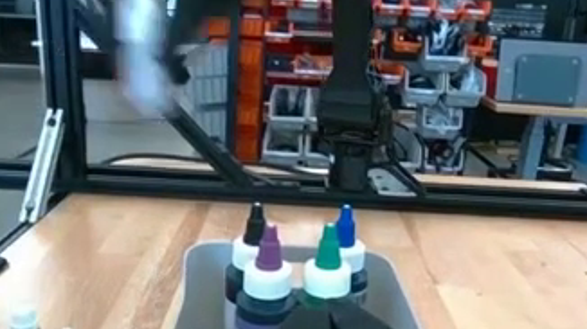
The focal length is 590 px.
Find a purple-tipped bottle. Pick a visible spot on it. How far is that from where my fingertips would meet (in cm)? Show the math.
Where the fingertips would meet: at (326, 320), depth ~ 10.9 cm
Purple-tipped bottle: at (263, 308), depth ~ 32.4 cm
Ahead = object depth - fingertip depth = 32.4 - 10.9 = 21.5 cm
Right of the fingertips ~ -1.4 cm
Down from the fingertips ~ 3.0 cm
Total distance = sqrt(ahead**2 + right**2 + down**2) = sqrt(21.5**2 + (-1.4)**2 + 3.0**2) = 21.8 cm
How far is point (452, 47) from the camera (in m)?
2.17
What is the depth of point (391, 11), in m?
2.15
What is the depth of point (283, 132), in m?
2.42
